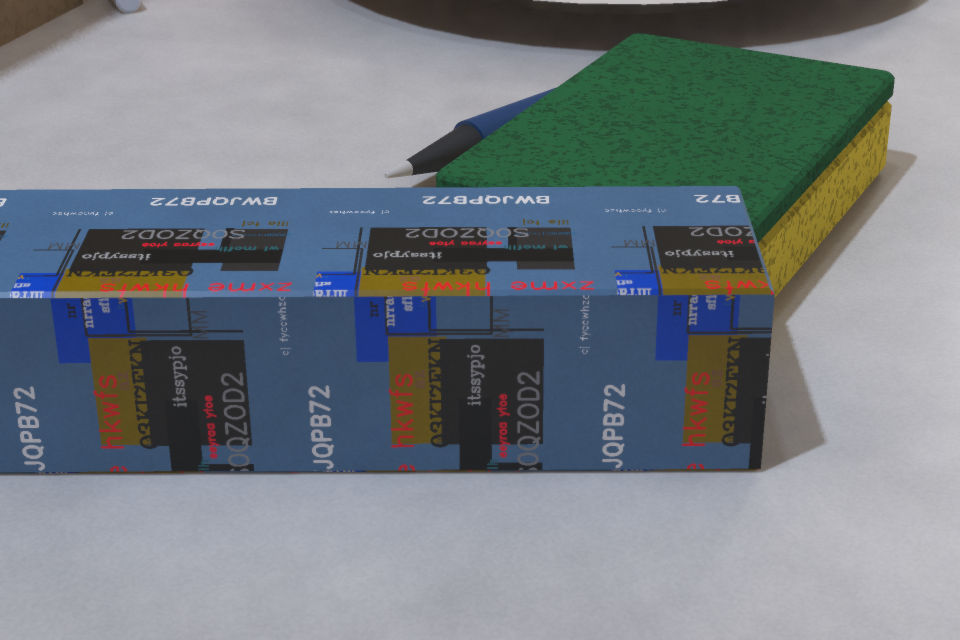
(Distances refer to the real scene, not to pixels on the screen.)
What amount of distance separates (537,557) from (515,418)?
2.8 cm

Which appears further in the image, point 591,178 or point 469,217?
point 591,178

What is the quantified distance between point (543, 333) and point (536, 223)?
0.028 m

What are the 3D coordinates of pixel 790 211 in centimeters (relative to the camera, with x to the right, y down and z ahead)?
(6.4, -2.2, 35.8)

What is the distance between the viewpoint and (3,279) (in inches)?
11.49

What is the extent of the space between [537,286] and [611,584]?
0.166 ft

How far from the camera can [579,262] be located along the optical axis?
29.6 centimetres

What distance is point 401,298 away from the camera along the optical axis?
287mm

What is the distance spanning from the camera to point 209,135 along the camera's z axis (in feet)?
1.470

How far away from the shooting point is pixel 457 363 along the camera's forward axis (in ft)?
0.960

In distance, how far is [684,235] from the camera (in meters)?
0.306

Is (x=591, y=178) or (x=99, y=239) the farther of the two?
(x=591, y=178)

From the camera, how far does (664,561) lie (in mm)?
279

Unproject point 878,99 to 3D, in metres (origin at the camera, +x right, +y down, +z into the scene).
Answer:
(0.092, -0.051, 0.401)

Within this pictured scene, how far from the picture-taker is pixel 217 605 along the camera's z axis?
27.0cm

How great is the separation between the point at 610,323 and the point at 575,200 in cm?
3.8

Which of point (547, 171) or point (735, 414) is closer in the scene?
point (735, 414)

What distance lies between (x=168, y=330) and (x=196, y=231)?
0.026m

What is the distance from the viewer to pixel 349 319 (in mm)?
289

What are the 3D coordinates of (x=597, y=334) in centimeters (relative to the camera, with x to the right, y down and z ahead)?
(2.0, 0.2, 29.0)

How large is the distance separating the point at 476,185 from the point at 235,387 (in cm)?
8.2
